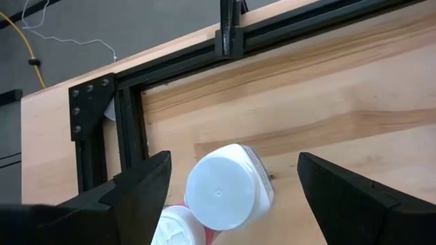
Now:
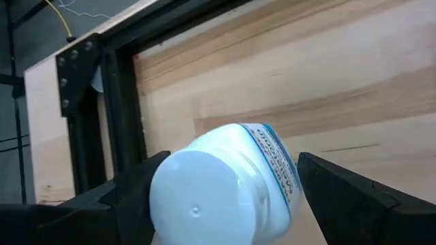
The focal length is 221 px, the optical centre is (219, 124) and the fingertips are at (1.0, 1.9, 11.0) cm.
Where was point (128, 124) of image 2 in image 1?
[139, 146]
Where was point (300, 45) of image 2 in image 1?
[272, 93]
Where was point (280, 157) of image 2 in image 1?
[261, 168]
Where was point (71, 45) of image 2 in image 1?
[86, 80]
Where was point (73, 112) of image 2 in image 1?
[84, 137]
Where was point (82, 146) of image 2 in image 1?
[90, 166]
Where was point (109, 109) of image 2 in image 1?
[121, 134]
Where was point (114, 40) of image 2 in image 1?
[127, 79]
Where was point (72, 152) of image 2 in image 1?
[79, 172]
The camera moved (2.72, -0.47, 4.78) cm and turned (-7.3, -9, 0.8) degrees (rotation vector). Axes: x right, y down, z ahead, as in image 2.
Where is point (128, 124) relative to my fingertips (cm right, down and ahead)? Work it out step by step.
In image 1: (139, 146)
Lens distortion: small
Corrected for the turn = (139, 146) rotated by (7.3, 9, -0.8) degrees = (177, 118)
Shift in x = 177 - 128 = 49 px
Pixels from centre = 177 - 219 = -42 px
Depth = (focal length × move right - pixels from centre × move ahead) / shift = (221 × 2.72 - (-42) × 4.78) / 49 = (601.12 - (-200.76)) / 49 = 801.88 / 49 = 16.4 cm
Right of the camera = (x - centre x) × depth / focal length = (128 - 219) × 16.4 / 221 = -6.8 cm
Down from the camera = (y - centre y) × depth / focal length = (124 - 124) × 16.4 / 221 = 0.0 cm
From the fingertips = (right, down, depth) - fingertips = (-6.8, 0.0, 16.4) - (1.0, 1.9, 11.0) = (-7.8, -1.9, 5.4) cm
Between the fingers? no
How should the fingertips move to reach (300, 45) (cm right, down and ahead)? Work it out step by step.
In image 1: (272, 93)
Lens distortion: small
Corrected for the turn = (272, 93) rotated by (7.3, 9, -0.8) degrees = (312, 60)
Shift in y = 60 - 45 = 15 px
Pixels from centre = 60 - 124 = -64 px
Depth = (focal length × move down - pixels from centre × move ahead) / shift = (221 × (-0.47) - (-64) × 4.78) / 15 = (-103.87 - (-305.92)) / 15 = 202.05 / 15 = 13.5 cm
Right of the camera = (x - centre x) × depth / focal length = (300 - 219) × 13.5 / 221 = 4.9 cm
Down from the camera = (y - centre y) × depth / focal length = (45 - 124) × 13.5 / 221 = -4.8 cm
From the fingertips = (right, down, depth) - fingertips = (4.9, -4.8, 13.5) - (1.0, 1.9, 11.0) = (3.9, -6.7, 2.5) cm
Between the fingers? no
